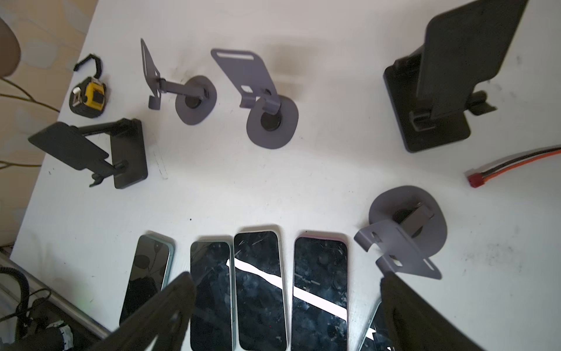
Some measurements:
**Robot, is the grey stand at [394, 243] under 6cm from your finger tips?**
No

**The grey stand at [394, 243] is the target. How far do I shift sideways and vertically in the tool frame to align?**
10.8cm right, 6.1cm down

